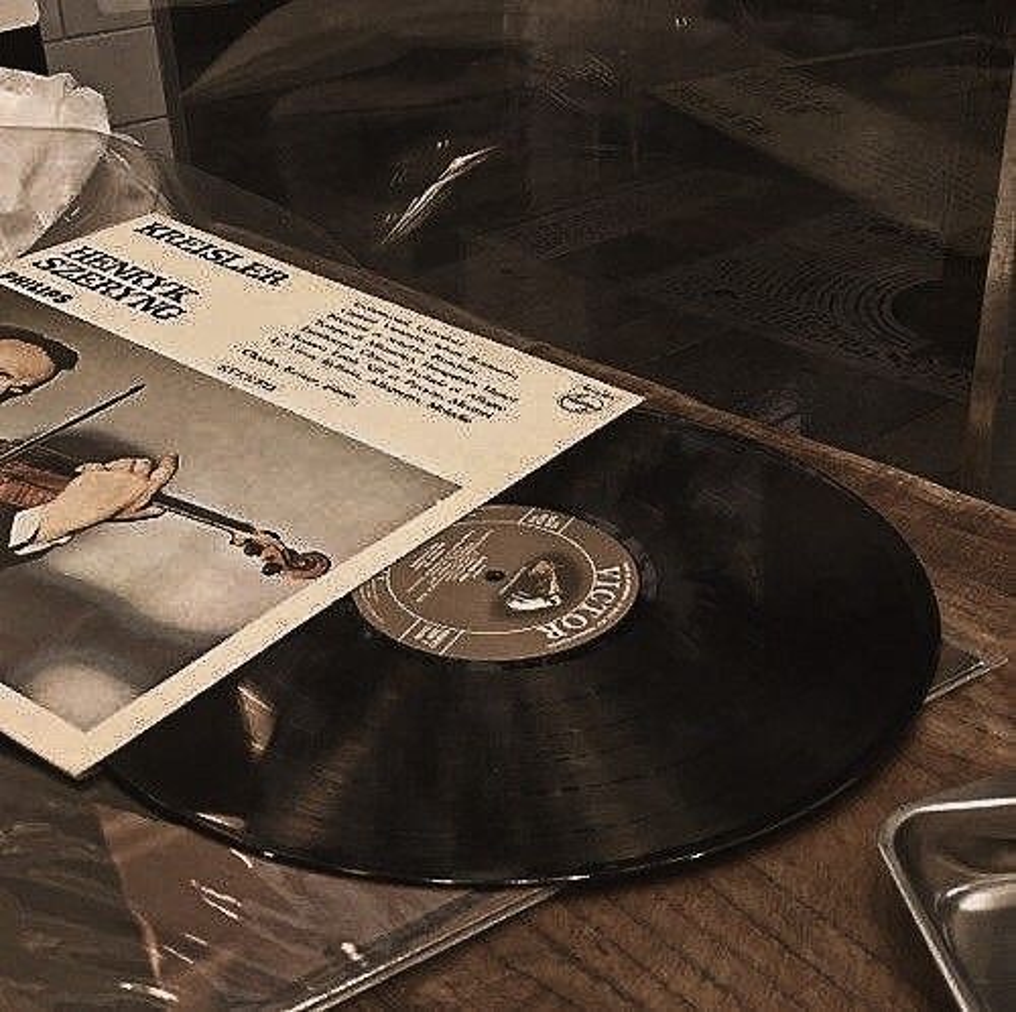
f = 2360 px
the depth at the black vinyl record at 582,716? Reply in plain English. The black vinyl record at 582,716 appears at a camera distance of 30.9 inches.
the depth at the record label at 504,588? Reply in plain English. The record label at 504,588 appears at a camera distance of 33.6 inches.
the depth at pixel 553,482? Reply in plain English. Pixel 553,482 appears at a camera distance of 36.1 inches.
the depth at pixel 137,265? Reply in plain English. Pixel 137,265 appears at a camera distance of 42.4 inches.
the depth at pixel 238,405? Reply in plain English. Pixel 238,405 appears at a camera distance of 37.7 inches.
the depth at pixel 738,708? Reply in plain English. Pixel 738,708 appears at a camera distance of 31.1 inches.
